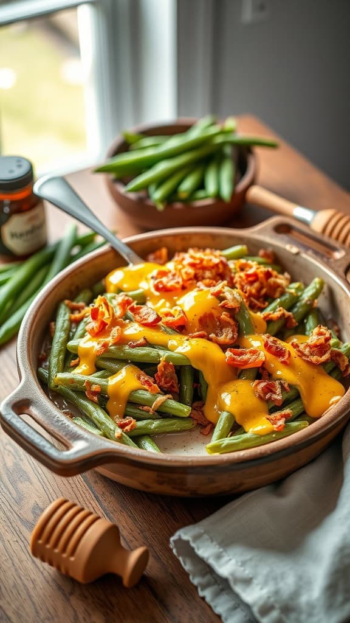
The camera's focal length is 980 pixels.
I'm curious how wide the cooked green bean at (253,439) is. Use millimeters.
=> Around 9 mm.
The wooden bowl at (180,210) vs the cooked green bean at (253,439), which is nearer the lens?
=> The cooked green bean.
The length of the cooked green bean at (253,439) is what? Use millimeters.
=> Around 70 mm.
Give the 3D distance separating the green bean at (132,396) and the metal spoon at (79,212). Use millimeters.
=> Around 204 mm.
